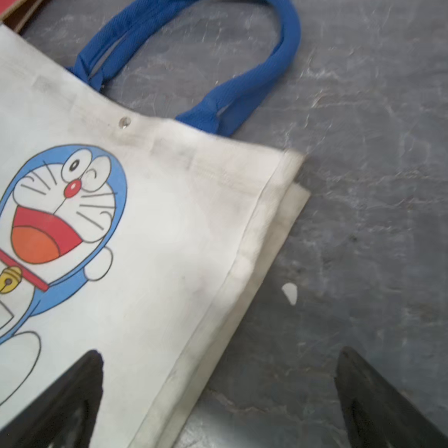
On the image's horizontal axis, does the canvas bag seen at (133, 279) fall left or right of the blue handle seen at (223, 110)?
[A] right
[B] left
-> [B] left
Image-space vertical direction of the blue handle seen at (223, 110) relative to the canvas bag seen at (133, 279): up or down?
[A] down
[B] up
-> [B] up
